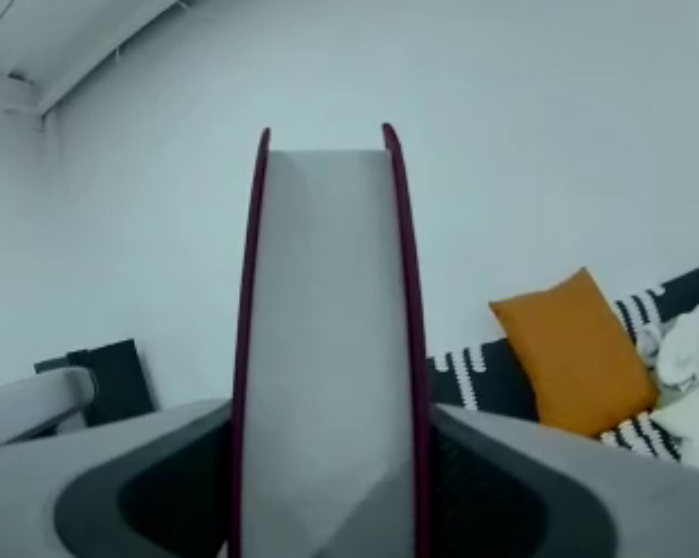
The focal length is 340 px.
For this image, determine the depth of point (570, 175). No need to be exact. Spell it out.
one hundred five centimetres
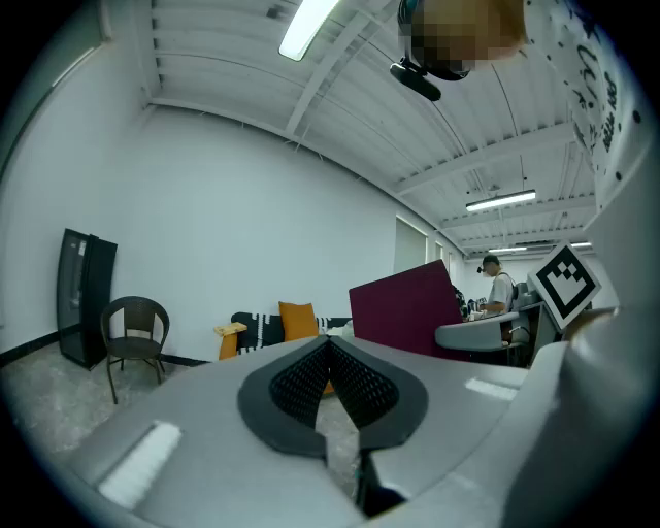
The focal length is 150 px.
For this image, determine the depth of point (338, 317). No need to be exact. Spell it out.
one hundred eighty-five centimetres
